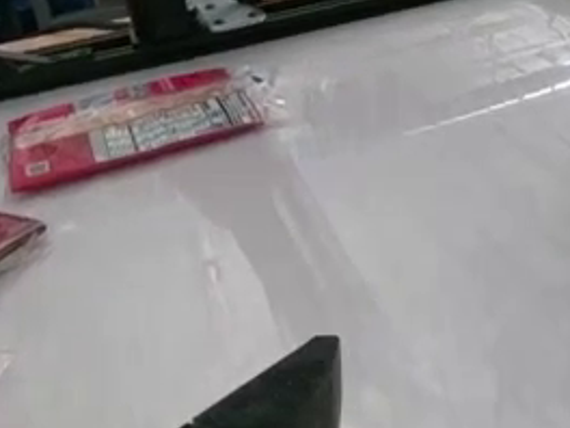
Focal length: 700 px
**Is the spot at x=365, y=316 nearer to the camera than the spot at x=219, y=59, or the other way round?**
spot at x=365, y=316

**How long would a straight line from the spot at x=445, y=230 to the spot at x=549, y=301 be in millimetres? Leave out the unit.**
71

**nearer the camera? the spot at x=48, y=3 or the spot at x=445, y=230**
spot at x=445, y=230

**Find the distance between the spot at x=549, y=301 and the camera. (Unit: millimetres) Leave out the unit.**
278

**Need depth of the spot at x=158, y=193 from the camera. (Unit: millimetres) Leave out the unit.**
418

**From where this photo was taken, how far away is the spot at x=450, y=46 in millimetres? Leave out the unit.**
535

